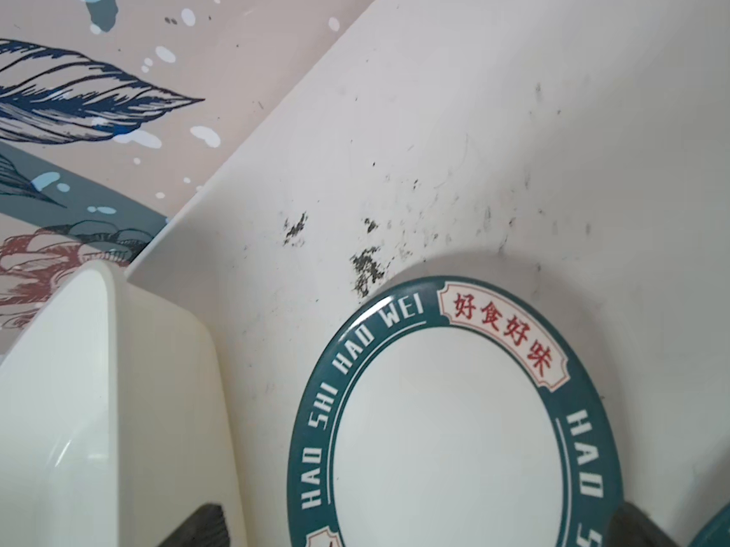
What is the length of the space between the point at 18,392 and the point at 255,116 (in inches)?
12.89

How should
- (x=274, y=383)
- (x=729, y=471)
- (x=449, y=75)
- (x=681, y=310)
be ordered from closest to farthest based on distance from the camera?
1. (x=729, y=471)
2. (x=681, y=310)
3. (x=449, y=75)
4. (x=274, y=383)

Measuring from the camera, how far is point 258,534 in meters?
0.279

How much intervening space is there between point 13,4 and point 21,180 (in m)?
0.166

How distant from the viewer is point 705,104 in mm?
175

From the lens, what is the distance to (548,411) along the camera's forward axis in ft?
0.589

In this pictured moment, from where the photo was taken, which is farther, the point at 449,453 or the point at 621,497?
the point at 449,453

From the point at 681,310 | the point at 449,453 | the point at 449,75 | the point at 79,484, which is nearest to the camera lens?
the point at 681,310

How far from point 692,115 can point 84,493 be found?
0.552 metres

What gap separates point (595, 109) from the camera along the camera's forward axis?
20.9 centimetres

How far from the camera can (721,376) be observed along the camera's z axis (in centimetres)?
14.7

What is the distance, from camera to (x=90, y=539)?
1.342ft

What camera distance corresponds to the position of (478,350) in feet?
0.712

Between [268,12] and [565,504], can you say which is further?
[268,12]

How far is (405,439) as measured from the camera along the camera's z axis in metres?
0.230

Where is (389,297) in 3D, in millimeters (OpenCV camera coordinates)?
(16, 13, 245)

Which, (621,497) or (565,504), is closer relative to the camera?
(621,497)

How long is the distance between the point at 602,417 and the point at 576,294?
2.23 inches

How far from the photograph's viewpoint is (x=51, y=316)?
1.274 ft

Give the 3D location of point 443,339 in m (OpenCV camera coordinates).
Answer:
(0.044, 0.034, 0.229)

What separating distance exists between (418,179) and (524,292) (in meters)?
0.106

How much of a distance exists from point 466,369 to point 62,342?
1.215 feet

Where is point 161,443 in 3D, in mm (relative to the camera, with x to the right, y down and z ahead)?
(-113, 91, 259)
